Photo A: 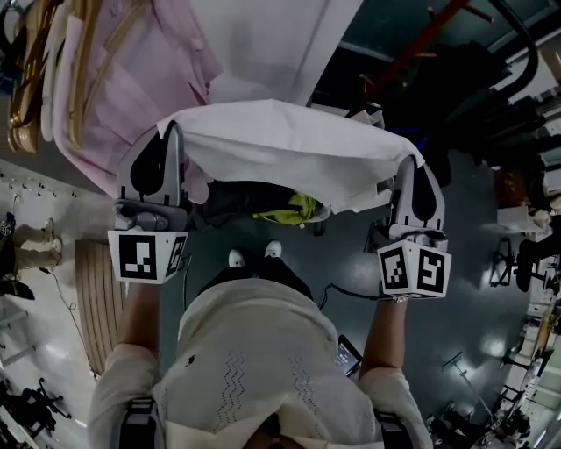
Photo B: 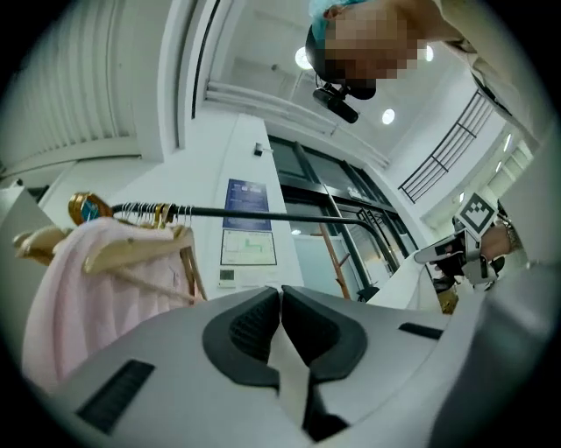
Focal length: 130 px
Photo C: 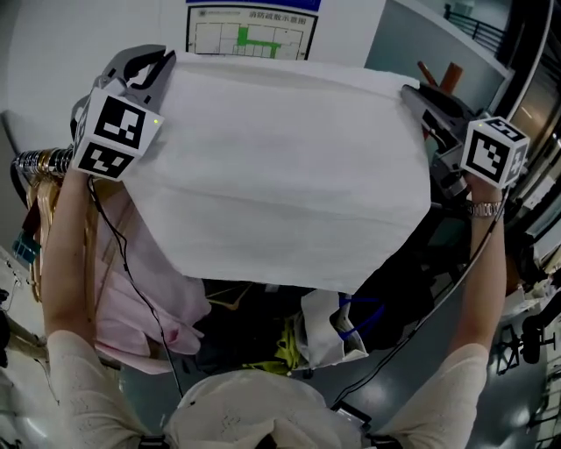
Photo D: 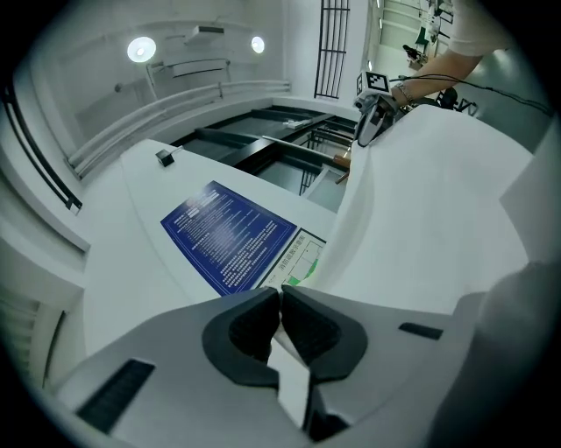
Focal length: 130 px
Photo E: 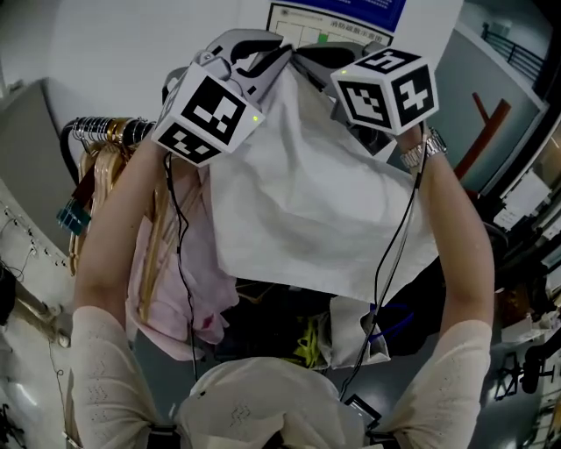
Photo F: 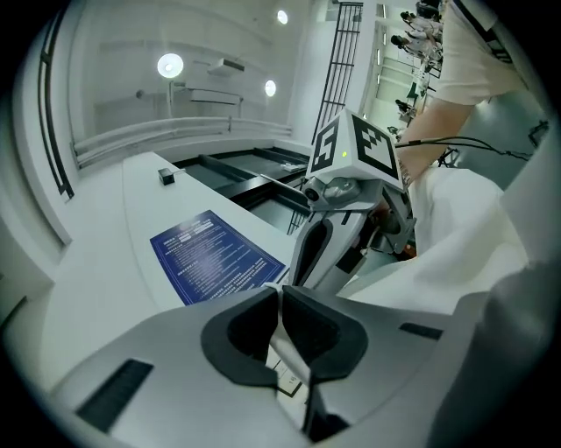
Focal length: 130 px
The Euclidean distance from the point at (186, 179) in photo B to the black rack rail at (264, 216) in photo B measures 84.6cm.
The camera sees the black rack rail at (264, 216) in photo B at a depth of 39.7cm.
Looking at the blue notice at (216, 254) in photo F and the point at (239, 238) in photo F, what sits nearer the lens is the blue notice at (216, 254) in photo F.
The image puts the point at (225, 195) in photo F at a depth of 120.5cm.
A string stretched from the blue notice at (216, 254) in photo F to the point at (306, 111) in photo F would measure 574.2cm.
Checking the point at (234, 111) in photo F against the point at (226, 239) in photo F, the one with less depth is the point at (226, 239) in photo F.
